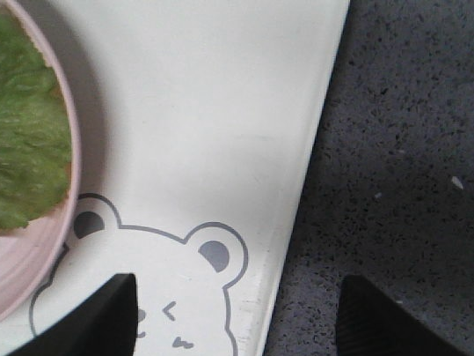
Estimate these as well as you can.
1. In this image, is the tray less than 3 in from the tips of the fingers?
no
